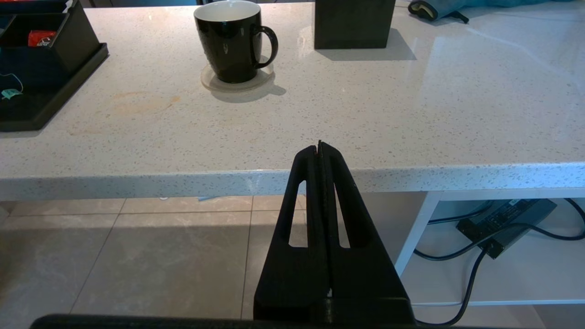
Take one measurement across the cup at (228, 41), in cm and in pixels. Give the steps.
Actual span ≈ 9.2 cm
Endpoints: (203, 50), (269, 28)
Span in the image = √((269 − 203)² + (50 − 28)²) = 70 px
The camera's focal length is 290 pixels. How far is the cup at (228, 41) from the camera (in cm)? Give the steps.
Distance from the camera = focal length × actual span ÷ span in the image = 290 × 9.2 ÷ 70 = 38.1 cm
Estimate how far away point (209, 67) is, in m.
0.45
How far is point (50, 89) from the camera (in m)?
0.42
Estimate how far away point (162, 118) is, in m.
0.36
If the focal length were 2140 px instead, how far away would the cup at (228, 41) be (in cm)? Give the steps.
Distance from the camera = focal length × actual span ÷ span in the image = 2140 × 9.2 ÷ 70 = 281.3 cm
